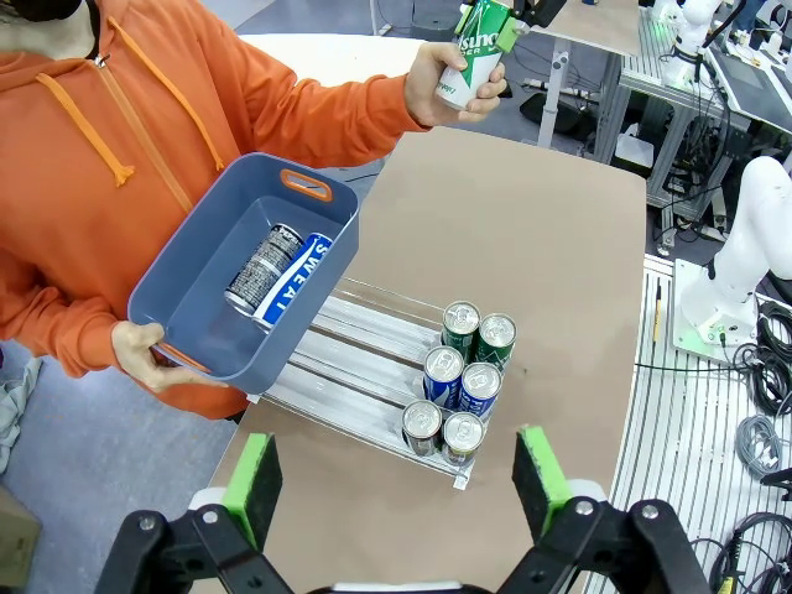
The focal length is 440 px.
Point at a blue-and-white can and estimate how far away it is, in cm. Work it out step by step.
Position in the image: (265, 314)
Edges: (259, 324), (323, 236)
Size in the image = √((323 - 259)² + (324 - 236)²) = 109 px
Actual size ≈ 13.4 cm
Depth = focal length · actual size / size in the image = 440 · 13.4 / 109 = 54.1 cm
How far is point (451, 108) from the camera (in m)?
0.516
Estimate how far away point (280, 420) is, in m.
0.689
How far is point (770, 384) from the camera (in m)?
0.727
